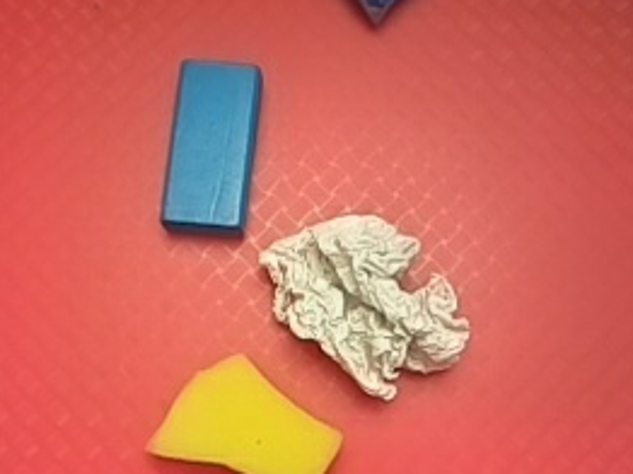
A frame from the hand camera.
From the lens, the spot at pixel [327, 409] is about 302 mm away.
Looking through the camera, the spot at pixel [523, 267] is about 321 mm away.
The spot at pixel [240, 451] appears at a camera distance of 286 mm.
The range from the camera to the spot at pixel [581, 422] is 307 mm.
From the spot at pixel [581, 422] to the spot at pixel [523, 267] it is 64 mm.
The distance from the spot at pixel [523, 443] to the spot at pixel [295, 351] is 94 mm.
